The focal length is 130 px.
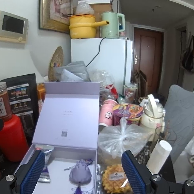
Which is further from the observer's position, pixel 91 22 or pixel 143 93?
pixel 143 93

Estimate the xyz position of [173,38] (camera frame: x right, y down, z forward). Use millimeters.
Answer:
(1973, -1556, 2585)

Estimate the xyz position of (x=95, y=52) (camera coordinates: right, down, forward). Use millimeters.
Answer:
(-10, -360, 988)

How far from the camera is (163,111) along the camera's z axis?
1.524ft

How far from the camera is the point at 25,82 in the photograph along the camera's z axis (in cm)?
40.7

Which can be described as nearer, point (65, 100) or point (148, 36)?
point (65, 100)

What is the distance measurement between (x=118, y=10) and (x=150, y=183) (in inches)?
70.63

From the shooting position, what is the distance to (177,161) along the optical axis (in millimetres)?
1202

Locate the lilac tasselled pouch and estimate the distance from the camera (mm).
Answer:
(80, 175), 301 mm

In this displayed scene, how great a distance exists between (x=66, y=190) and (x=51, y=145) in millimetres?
153

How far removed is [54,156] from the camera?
1.253ft

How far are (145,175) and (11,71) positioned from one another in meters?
0.65

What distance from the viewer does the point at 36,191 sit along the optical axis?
250mm

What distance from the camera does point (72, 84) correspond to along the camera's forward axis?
490 mm

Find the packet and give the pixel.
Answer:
[45,175]

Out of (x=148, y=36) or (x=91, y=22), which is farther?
(x=148, y=36)

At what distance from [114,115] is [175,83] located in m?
2.90

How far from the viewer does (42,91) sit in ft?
2.04

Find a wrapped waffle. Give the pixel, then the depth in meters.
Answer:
(115, 179), 0.281 meters

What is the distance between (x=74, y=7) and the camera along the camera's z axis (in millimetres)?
1025
